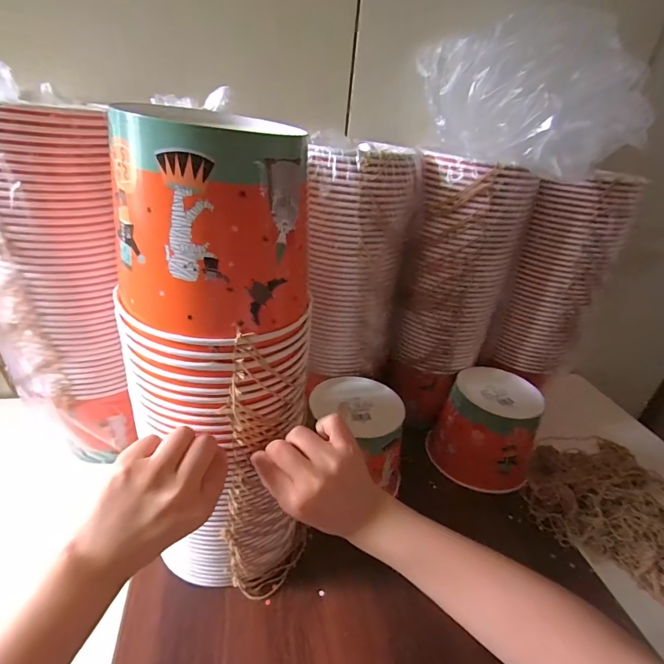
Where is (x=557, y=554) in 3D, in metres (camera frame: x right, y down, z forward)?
(0.307, 0.302, 0.510)

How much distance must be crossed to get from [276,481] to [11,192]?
0.36m

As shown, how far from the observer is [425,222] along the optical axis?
21.44 inches

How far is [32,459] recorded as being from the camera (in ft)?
2.04

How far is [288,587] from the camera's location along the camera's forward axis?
441 mm

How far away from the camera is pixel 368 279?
0.52m

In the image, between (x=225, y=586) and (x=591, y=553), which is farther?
(x=591, y=553)

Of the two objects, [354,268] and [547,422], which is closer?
[354,268]

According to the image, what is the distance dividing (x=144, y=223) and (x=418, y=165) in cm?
34.4

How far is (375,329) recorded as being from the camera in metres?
0.56

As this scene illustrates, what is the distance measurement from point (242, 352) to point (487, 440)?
0.43m

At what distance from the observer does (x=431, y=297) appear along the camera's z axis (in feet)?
1.91

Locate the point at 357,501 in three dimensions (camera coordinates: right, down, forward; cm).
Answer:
(2.2, 14.6, 33.0)

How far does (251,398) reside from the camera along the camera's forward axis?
31.2 cm

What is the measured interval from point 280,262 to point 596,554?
1.887ft

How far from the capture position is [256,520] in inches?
15.40

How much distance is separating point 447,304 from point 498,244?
105mm

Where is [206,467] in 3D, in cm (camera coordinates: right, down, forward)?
(-9.0, 9.8, 28.0)

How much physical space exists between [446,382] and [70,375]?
52.0 cm

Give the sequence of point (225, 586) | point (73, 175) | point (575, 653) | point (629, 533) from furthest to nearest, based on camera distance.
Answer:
point (629, 533), point (225, 586), point (73, 175), point (575, 653)

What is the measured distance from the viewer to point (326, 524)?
323 millimetres

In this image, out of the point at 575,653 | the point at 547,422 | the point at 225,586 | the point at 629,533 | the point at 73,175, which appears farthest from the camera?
the point at 547,422
